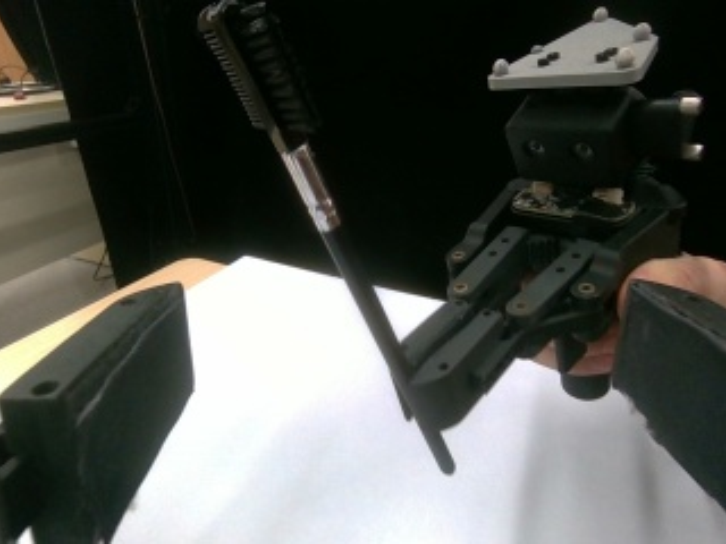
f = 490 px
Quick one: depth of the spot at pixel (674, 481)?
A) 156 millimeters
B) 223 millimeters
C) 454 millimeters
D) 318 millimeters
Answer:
D) 318 millimeters
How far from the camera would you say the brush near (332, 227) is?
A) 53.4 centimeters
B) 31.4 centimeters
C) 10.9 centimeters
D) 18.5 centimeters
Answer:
C) 10.9 centimeters
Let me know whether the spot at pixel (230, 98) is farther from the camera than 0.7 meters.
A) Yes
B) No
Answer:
A) Yes
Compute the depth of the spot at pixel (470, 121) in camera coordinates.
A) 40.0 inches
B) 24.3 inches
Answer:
A) 40.0 inches
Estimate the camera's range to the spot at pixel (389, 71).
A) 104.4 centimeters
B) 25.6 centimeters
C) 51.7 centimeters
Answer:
A) 104.4 centimeters
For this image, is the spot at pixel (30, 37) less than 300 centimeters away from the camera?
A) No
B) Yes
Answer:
B) Yes
